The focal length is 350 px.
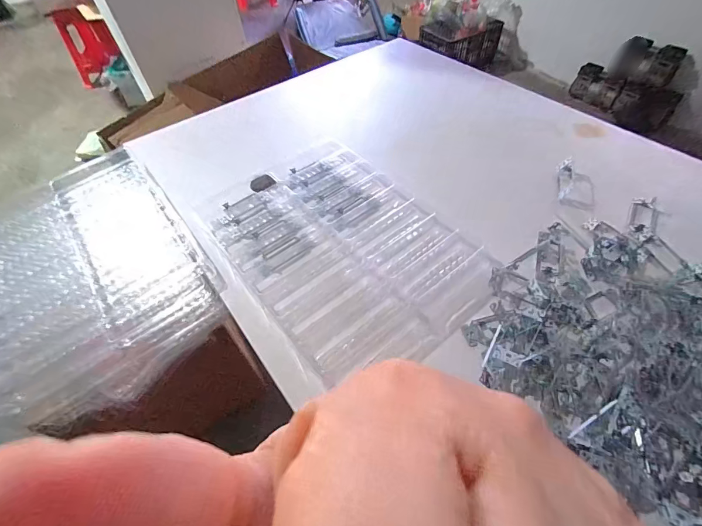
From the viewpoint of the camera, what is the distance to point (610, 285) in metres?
0.54

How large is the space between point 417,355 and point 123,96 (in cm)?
228.2

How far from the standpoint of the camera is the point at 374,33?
7.785 ft

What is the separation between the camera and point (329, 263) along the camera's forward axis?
0.59 m

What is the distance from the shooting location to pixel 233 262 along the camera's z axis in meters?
0.60

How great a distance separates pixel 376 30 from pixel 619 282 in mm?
2454

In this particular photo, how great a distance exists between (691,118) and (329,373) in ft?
8.25

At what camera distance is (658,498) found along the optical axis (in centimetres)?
36.5

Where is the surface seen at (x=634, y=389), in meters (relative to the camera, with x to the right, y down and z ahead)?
(0.343, 0.154, 0.428)

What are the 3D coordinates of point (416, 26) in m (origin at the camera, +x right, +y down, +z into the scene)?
(0.446, -1.601, 2.392)

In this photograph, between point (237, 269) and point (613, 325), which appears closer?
point (613, 325)

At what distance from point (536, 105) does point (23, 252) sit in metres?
1.12

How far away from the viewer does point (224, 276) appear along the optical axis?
58.9 cm

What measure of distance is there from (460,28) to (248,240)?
2299 mm

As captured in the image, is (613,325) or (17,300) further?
(17,300)

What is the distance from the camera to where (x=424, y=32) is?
2.37 metres

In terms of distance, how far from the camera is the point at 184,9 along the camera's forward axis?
5.029ft

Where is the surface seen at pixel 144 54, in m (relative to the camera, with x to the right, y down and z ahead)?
(-0.897, -0.907, 1.534)

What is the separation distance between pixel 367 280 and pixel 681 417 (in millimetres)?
412

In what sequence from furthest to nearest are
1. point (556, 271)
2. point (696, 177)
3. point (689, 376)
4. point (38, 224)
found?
point (38, 224)
point (696, 177)
point (556, 271)
point (689, 376)

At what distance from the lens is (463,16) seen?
2169 mm

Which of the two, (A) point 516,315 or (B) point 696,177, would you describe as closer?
(A) point 516,315

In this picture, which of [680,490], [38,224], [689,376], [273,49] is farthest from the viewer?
[273,49]
